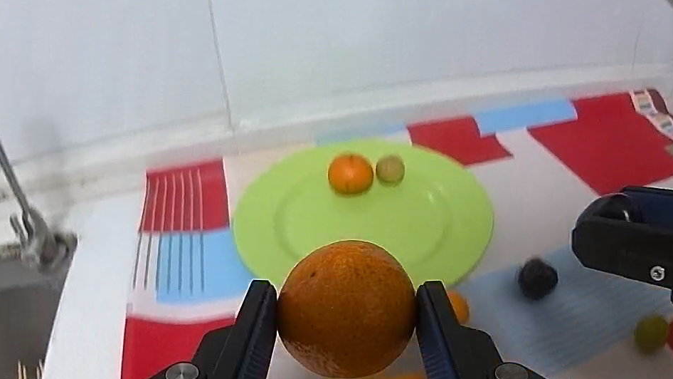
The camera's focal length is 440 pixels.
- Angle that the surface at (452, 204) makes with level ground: 17 degrees
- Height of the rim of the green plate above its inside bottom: 15 millimeters
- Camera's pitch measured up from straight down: 55 degrees
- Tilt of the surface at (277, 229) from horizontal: 22 degrees
